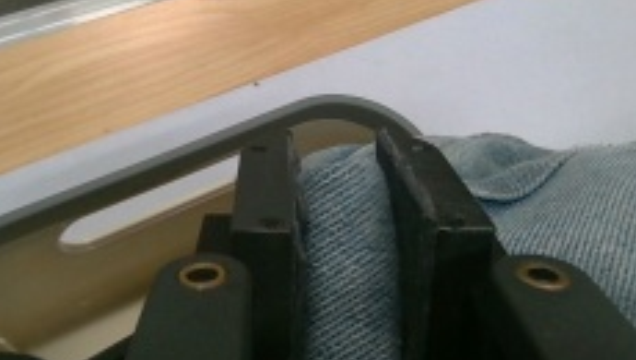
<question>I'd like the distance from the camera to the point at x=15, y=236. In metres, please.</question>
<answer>0.197 metres</answer>
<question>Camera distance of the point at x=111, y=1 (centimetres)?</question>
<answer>127.7 centimetres</answer>
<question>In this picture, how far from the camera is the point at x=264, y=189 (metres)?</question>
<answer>0.091 metres</answer>
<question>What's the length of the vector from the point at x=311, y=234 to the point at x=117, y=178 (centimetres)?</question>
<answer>12.9 centimetres</answer>
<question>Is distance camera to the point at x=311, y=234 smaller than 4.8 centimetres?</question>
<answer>no</answer>
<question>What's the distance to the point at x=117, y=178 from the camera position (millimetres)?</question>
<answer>207 millimetres</answer>
